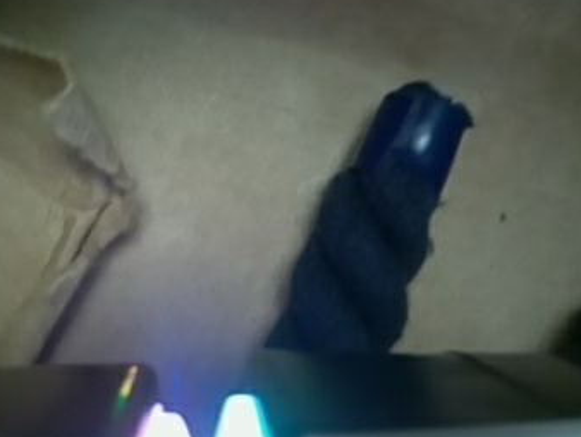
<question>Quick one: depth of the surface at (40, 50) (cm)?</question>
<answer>Around 7.8 centimeters.</answer>
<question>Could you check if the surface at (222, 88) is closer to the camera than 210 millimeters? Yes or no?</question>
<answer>Yes.</answer>
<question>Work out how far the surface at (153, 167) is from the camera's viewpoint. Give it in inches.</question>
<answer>Around 3.2 inches.</answer>
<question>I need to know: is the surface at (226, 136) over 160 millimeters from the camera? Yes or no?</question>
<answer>No.</answer>
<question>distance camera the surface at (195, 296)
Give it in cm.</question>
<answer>Around 8.2 centimeters.</answer>
